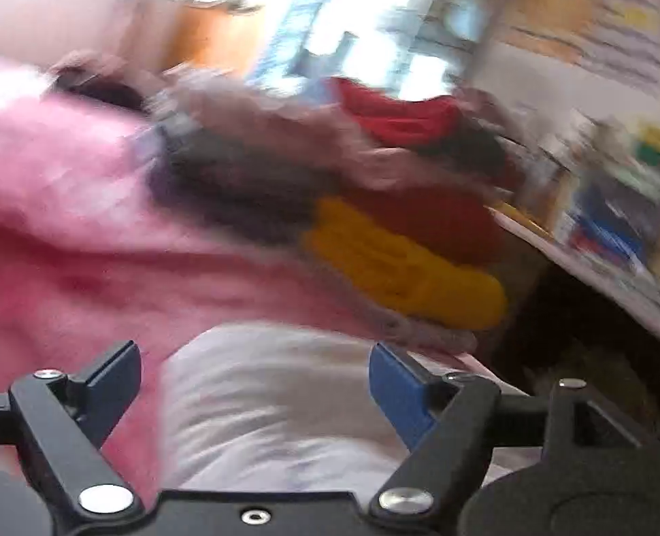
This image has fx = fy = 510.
less depth (pixel column 96, row 242 vs pixel column 66, row 101)	Pixel column 96, row 242.
sensor-to-pixel column 497, row 203 distance	0.527m.
foreground pick, pixel column 217, row 506 vs pixel column 128, row 7	Pixel column 217, row 506.
camera depth of pixel column 368, row 266	0.511m.
pixel column 298, row 64 depth	1.939m.
